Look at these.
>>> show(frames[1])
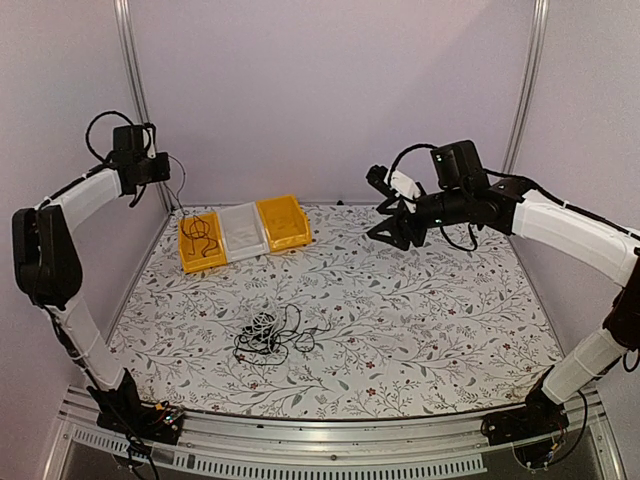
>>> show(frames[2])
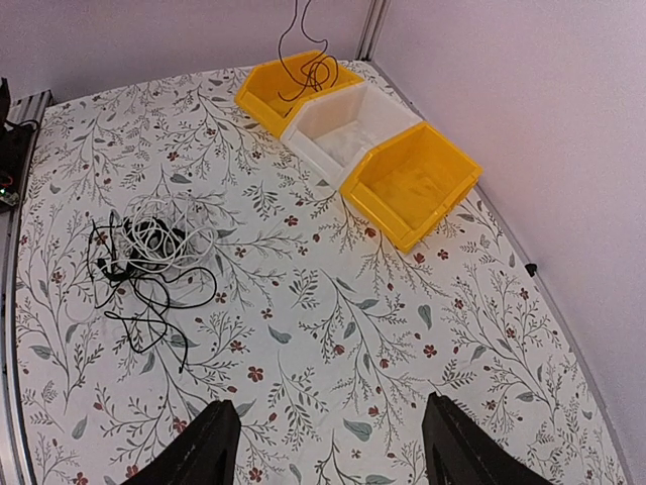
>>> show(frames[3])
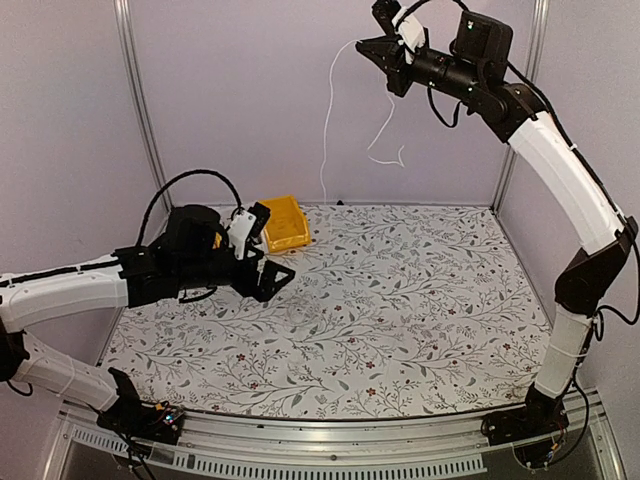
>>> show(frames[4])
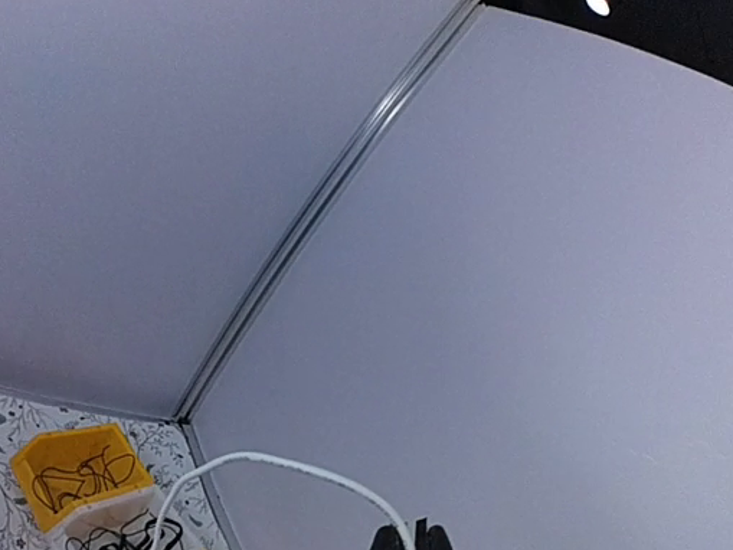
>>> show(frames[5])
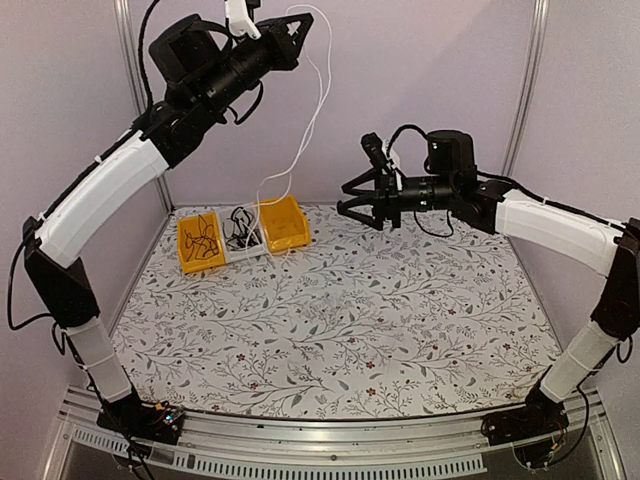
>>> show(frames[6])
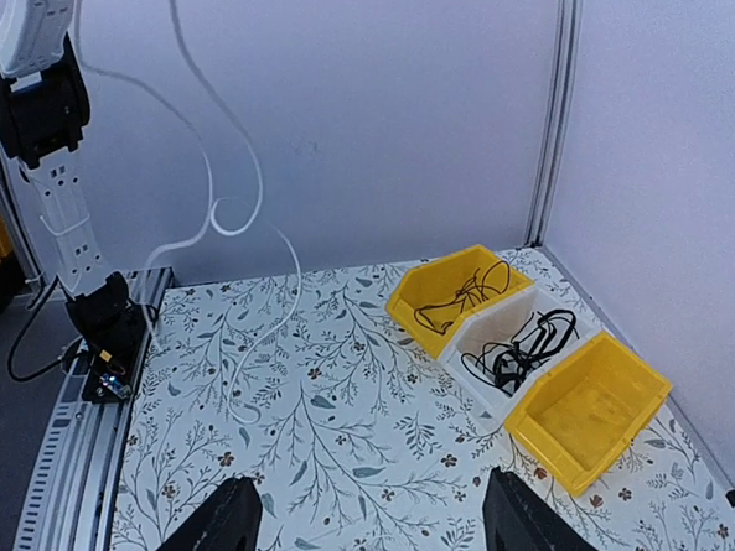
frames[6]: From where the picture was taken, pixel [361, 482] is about 41.0 centimeters away.
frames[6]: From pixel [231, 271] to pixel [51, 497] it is 51.3 centimeters.
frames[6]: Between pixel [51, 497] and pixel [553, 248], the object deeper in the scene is pixel [553, 248].
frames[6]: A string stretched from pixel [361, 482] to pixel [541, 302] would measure 33.8 centimeters.
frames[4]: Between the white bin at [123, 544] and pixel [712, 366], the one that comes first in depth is pixel [712, 366].
